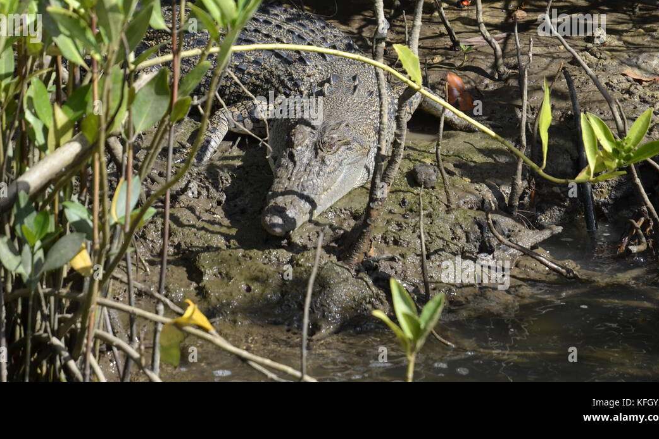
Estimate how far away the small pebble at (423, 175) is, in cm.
447.7
